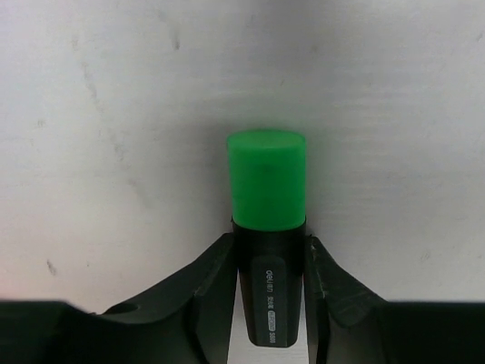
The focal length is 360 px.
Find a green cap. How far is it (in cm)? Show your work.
Pixel: (265, 157)
Edge pixels: (266, 130), (266, 230)
Size in the image = 230 - 130 = 100 px
Actual size ~ 3.4 cm
Distance from the camera = focal length * actual size / size in the image = 360 * 3.4 / 100 = 12.2 cm
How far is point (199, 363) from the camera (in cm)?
9.1
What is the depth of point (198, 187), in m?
0.138
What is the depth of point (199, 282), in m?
0.095
